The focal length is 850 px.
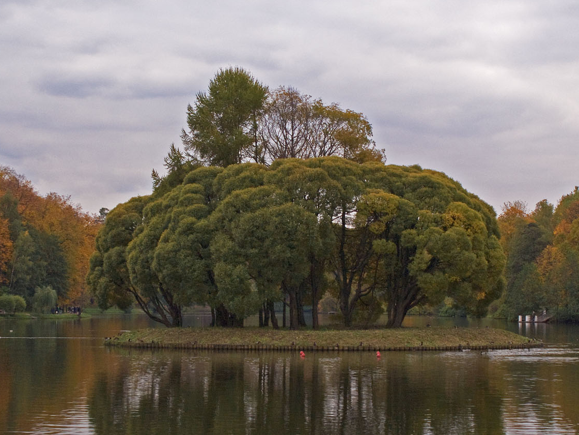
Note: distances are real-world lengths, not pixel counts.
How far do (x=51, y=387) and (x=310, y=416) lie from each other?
13.5m

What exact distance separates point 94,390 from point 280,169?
28393mm

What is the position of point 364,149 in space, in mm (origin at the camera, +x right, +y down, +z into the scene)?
(6730, -6066, 76552)

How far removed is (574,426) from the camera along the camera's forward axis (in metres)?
24.3

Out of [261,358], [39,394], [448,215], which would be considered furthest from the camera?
[448,215]

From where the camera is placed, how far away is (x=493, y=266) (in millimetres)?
61862

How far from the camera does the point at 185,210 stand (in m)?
58.4

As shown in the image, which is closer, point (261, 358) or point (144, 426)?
point (144, 426)

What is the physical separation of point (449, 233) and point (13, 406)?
1391 inches

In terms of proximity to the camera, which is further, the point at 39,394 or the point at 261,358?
the point at 261,358

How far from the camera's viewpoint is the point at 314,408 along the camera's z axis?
1096 inches

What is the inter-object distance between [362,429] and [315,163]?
122 feet

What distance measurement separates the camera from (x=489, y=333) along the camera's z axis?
61.8 metres

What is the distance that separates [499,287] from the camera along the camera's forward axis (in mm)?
65761

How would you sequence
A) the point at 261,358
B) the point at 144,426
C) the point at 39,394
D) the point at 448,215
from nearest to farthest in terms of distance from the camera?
the point at 144,426, the point at 39,394, the point at 261,358, the point at 448,215

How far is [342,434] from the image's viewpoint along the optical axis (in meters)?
22.8

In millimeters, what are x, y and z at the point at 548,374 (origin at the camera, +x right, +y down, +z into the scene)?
(12225, 7411, 39683)

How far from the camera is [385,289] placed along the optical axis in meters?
68.5

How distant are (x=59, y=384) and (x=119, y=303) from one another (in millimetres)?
33922

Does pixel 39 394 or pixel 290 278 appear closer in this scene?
pixel 39 394

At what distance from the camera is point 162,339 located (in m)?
59.0

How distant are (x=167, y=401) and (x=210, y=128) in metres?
43.1

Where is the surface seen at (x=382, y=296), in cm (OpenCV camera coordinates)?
(769, 646, 6961)
